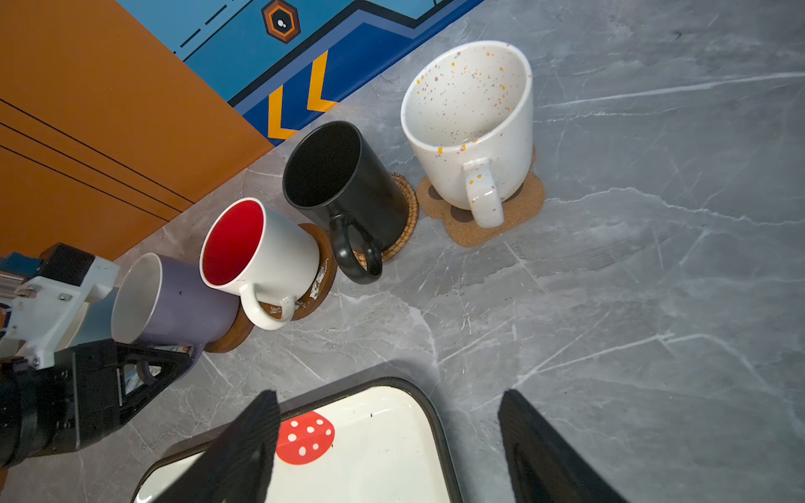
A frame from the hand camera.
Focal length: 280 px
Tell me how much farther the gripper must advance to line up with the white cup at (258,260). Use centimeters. 15.0 centimeters.
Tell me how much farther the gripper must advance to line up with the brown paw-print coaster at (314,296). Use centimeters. 18.5 centimeters.
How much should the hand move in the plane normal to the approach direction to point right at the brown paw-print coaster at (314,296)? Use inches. 3.2 inches to the left / 3.8 inches down.
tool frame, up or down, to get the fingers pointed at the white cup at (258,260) Down.
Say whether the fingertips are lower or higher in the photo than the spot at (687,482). Higher.
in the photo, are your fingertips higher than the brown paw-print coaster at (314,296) No.
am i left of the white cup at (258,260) No.
